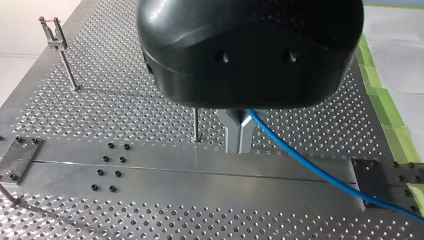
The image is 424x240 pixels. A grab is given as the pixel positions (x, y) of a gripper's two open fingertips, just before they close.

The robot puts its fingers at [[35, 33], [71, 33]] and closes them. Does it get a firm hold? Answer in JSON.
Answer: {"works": true}

